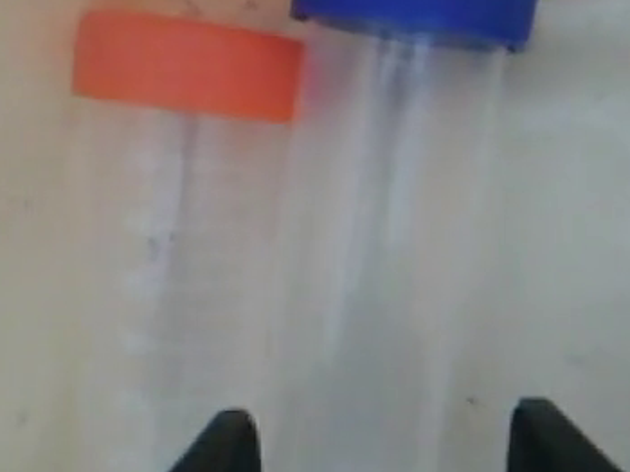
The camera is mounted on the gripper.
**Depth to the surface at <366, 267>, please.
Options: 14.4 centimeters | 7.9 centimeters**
14.4 centimeters

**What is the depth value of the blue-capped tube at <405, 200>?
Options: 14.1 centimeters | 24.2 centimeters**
14.1 centimeters

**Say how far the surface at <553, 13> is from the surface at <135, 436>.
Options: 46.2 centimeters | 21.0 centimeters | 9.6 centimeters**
9.6 centimeters

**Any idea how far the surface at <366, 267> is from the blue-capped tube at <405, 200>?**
1.3 centimeters.

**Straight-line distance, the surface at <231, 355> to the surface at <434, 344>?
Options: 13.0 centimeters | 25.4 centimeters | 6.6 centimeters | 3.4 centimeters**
3.4 centimeters

